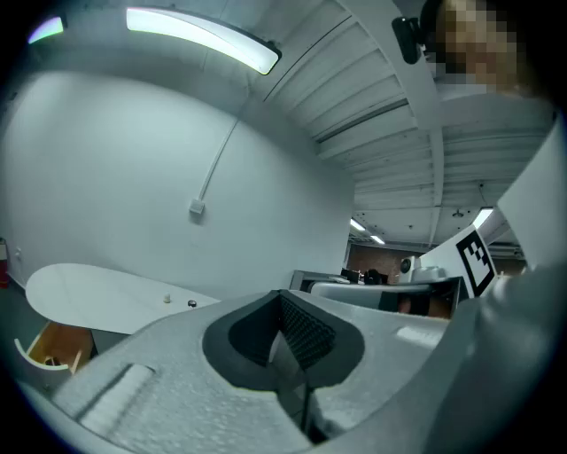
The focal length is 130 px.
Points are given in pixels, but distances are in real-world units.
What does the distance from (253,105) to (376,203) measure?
9.786ft

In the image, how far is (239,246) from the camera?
41.28 inches

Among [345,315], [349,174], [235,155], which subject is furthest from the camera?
[349,174]

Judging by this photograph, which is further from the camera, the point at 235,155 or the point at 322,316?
the point at 235,155

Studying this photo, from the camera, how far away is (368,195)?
8.107 feet

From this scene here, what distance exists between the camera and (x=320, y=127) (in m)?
1.31

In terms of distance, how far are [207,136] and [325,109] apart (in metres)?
1.14

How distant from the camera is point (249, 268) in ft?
3.61

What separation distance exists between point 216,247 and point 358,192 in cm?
271.3

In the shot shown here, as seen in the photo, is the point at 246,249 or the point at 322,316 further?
the point at 246,249

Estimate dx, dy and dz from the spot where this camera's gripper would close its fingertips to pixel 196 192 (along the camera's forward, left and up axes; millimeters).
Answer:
(734, 635, 288)

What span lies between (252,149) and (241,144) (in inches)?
4.02

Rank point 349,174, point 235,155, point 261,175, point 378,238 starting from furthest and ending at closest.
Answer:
point 378,238
point 349,174
point 261,175
point 235,155

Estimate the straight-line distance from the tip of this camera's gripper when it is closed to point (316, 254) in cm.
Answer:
158.2

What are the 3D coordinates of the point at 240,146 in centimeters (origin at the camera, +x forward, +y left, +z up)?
(101.4, 37.0, 67.3)

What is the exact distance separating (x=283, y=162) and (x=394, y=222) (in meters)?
3.93

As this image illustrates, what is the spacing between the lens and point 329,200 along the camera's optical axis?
68.18 inches

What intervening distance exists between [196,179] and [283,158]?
0.85 metres

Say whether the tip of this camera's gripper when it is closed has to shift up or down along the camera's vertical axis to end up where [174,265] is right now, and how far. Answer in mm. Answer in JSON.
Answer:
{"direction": "down", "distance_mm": 225}

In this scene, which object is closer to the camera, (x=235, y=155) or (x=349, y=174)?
(x=235, y=155)

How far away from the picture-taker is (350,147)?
4.070 feet

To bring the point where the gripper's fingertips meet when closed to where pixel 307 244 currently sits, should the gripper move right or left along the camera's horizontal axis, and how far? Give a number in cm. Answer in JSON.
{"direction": "right", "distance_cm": 26.5}

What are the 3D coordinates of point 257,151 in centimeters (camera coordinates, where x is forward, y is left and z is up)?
(110.5, 24.0, 67.3)

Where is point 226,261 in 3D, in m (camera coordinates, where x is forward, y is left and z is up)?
(0.986, 0.453, -0.279)

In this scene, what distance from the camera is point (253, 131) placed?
1.07 meters

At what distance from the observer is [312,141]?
5.018ft

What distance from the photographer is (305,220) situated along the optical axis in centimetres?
147.1
